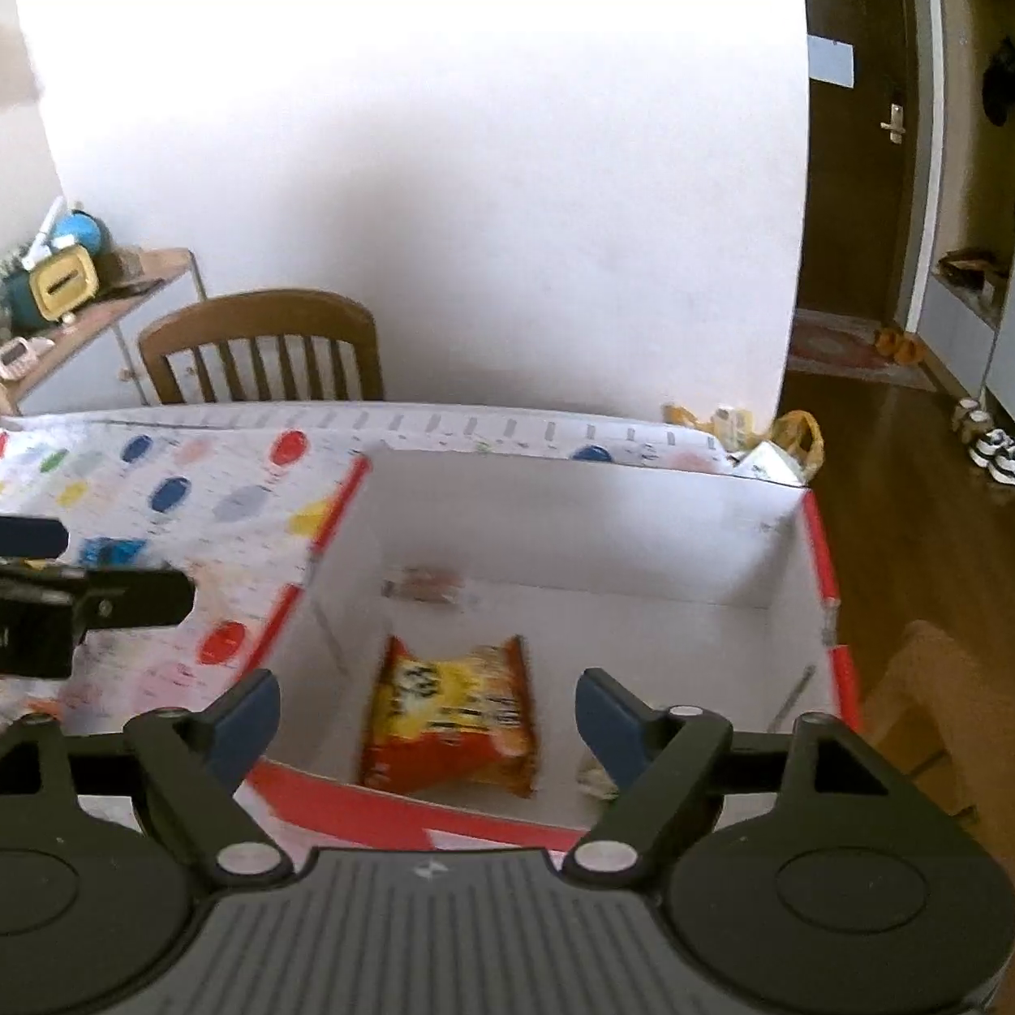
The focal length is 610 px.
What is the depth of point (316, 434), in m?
0.584
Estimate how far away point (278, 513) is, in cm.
50.6
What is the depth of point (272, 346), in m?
0.947
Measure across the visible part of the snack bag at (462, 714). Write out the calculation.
Real span ~ 8.3 cm
Edge pixels: (369, 712), (534, 717)
Apparent span = sqrt((534 - 369)**2 + (717 - 712)**2) = 165 px
